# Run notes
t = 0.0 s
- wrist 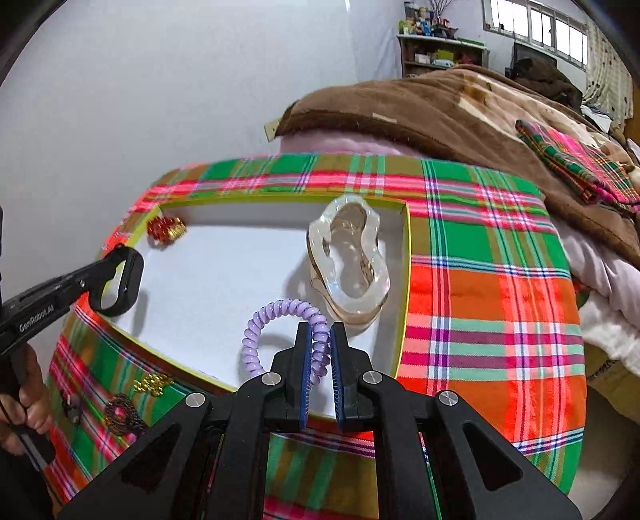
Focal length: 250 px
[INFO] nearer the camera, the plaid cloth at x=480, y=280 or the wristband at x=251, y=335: the wristband
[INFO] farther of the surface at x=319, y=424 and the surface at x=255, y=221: the surface at x=255, y=221
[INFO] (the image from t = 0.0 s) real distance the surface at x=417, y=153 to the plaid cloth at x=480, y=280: 22.4 centimeters
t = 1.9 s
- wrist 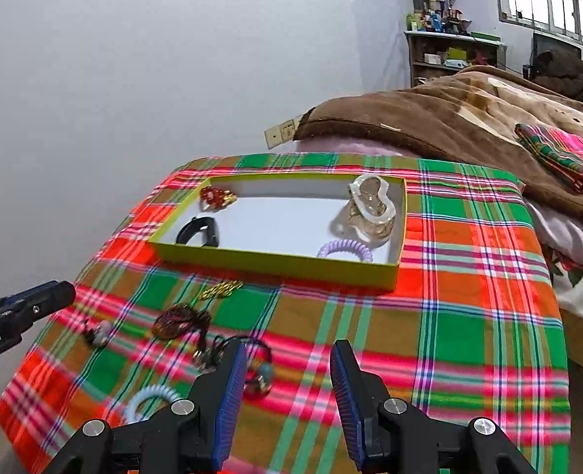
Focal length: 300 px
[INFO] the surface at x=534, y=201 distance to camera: 38.7 centimeters
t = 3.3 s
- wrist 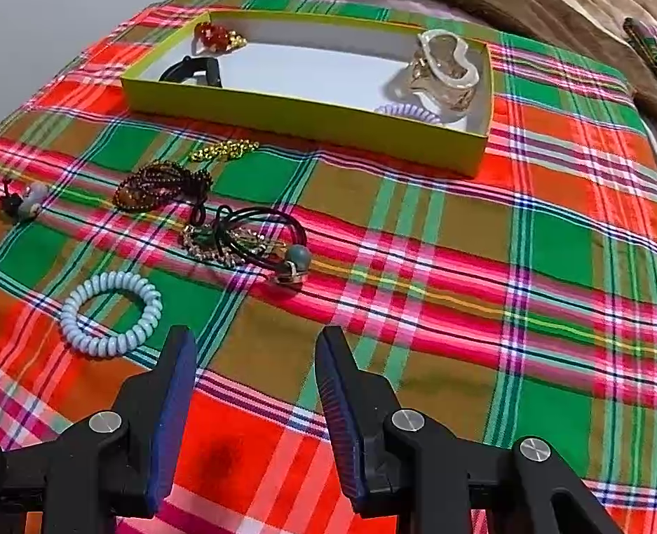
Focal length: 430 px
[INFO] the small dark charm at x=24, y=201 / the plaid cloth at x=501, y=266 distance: 29.9 centimeters
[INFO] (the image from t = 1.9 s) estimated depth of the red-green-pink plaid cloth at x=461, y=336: 20.5 centimeters
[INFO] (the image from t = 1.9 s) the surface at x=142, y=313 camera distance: 28.8 centimeters
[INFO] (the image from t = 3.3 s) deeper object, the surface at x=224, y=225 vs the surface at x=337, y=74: the surface at x=337, y=74
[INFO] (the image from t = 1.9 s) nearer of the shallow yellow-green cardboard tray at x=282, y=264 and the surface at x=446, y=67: the shallow yellow-green cardboard tray at x=282, y=264
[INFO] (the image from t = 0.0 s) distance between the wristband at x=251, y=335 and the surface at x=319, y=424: 6.5 centimeters
